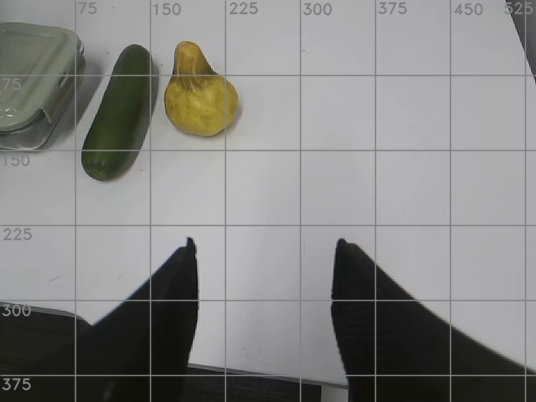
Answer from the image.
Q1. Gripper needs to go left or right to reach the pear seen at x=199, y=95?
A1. Left

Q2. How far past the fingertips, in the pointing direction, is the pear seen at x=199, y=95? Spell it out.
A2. Twenty-nine centimetres

